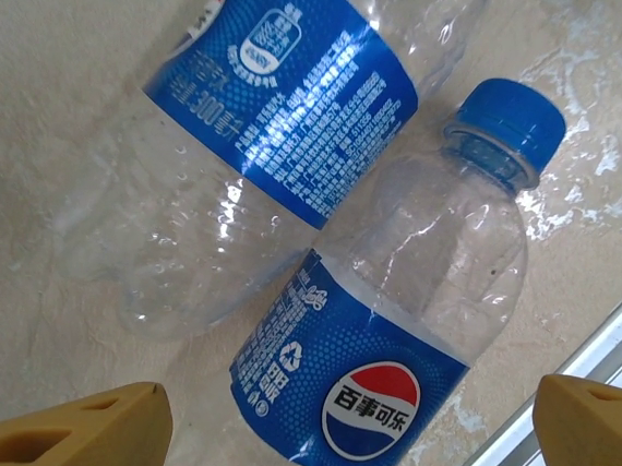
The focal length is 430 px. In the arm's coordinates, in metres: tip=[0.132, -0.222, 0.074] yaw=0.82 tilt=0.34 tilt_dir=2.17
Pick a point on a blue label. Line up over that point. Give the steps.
Blue label: pixel (282, 80)
Spot straight below the gripper: (345, 380)
Offset right in the image ≈ -0.014 m
Offset up in the image ≈ 0.068 m
Image right, in the arm's axes = (cos(yaw), sin(yaw)) = (cos(0.82), sin(0.82)) = (0.682, 0.731)
Image up, in the arm's axes = (-sin(yaw), cos(yaw)) = (-0.731, 0.682)
Move = offset right × image right + offset up × image up = -0.014 × (0.682, 0.731) + 0.068 × (-0.731, 0.682) = (-0.059, 0.036) m
Target = tip + move = (0.132, -0.222) + (-0.059, 0.036) = (0.073, -0.186) m
Length of the move = √((-0.059)² + 0.036²) = 0.069 m
Lined up before the move (within 0.02 m)? 0.069 ≥ 0.02, so no
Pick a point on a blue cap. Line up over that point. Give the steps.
Blue cap: pixel (507, 110)
Spot straight below the gripper: (345, 380)
Offset right in the image ≈ 0.044 m
Offset up in the image ≈ 0.066 m
Image right, in the arm's axes = (cos(yaw), sin(yaw)) = (cos(0.82), sin(0.82)) = (0.682, 0.731)
Image up, in the arm's axes = (-sin(yaw), cos(yaw)) = (-0.731, 0.682)
Move = offset right × image right + offset up × image up = 0.044 × (0.682, 0.731) + 0.066 × (-0.731, 0.682) = (-0.018, 0.077) m
Target = tip + move = (0.132, -0.222) + (-0.018, 0.077) = (0.114, -0.145) m
Length of the move = √((-0.018)² + 0.077²) = 0.079 m
Lined up before the move (within 0.02 m)? 0.079 ≥ 0.02, so no
